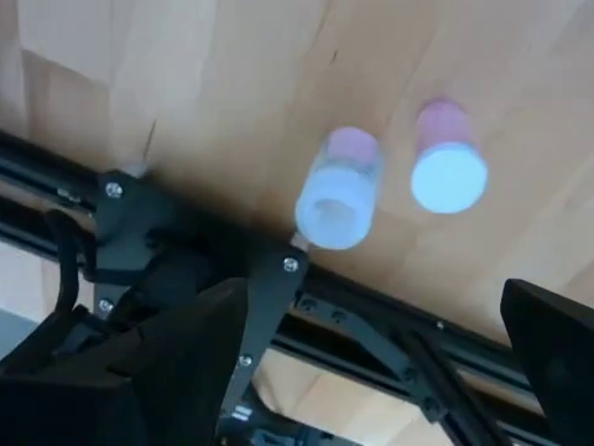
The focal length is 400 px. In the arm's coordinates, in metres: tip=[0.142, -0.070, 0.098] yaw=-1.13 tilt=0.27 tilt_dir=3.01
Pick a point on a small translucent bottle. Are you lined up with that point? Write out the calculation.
Small translucent bottle: pixel (335, 205)
Where the gripper would land: (391, 142)
Gap right in the image ≈ -0.020 m
Gap up in the image ≈ -0.004 m
Image right, in the arm's axes = (cos(yaw), sin(yaw)) = (cos(-1.13), sin(-1.13)) = (0.427, -0.904)
Image up, in the arm's axes = (-sin(yaw), cos(yaw)) = (0.904, 0.427)
Move = gap right × image right + gap up × image up = -0.020 × (0.427, -0.904) + (-0.004) × (0.904, 0.427) = (-0.012, 0.016) m
New position = tip + move = (0.142, -0.070) + (-0.012, 0.016) = (0.130, -0.054) m
Distance to move = √((-0.012)² + 0.016²) = 0.02000 m
Lined up (within 0.02 m)? 0.02000 ≥ 0.02, so no
